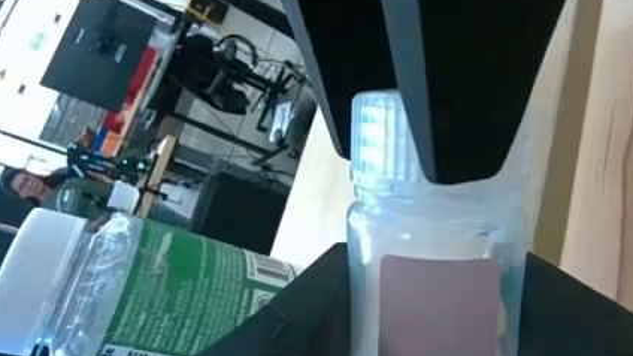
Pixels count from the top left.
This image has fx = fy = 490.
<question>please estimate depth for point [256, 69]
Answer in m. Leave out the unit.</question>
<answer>3.58</answer>
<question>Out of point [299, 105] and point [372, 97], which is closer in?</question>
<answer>point [372, 97]</answer>
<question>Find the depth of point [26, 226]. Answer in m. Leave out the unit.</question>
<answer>0.17</answer>
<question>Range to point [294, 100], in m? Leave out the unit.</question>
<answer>3.36</answer>
